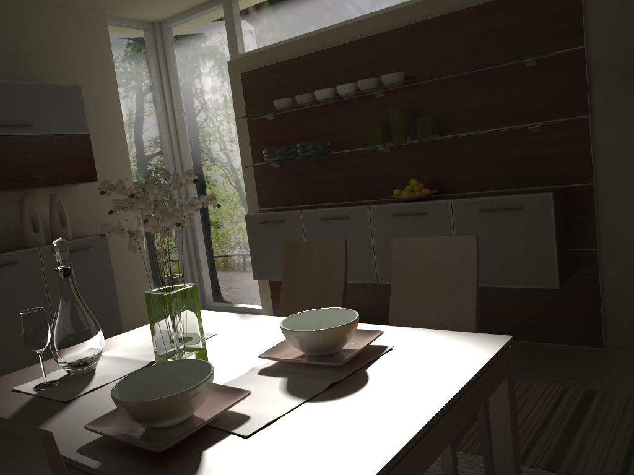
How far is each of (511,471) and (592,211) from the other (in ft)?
7.40

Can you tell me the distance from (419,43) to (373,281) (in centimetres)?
170

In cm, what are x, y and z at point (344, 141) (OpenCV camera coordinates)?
(22, -75, 432)

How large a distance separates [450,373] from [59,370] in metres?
1.23

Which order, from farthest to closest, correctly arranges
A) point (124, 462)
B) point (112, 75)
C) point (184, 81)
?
point (184, 81), point (112, 75), point (124, 462)

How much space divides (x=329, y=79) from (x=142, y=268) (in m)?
2.52

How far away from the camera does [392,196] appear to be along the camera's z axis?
380cm

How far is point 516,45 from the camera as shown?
345cm

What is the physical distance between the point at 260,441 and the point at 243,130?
4.14m

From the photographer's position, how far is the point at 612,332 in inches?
136

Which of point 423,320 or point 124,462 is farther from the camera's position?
point 423,320

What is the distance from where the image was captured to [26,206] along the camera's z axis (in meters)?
4.20

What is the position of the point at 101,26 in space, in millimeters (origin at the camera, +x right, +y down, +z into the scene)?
(-1948, -1914, 4971)

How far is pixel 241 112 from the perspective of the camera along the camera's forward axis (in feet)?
16.3

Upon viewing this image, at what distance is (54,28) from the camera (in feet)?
15.1

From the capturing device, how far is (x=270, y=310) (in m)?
5.17

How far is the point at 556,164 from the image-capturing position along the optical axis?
3427mm

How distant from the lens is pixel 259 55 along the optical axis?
4.73m

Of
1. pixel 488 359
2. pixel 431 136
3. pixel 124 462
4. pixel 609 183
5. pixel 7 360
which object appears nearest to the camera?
pixel 124 462

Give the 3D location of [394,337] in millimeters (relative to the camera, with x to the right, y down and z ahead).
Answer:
(240, 309, 1698)

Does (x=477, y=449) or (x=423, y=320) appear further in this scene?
(x=477, y=449)

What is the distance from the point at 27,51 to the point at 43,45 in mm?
150

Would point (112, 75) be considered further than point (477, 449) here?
Yes
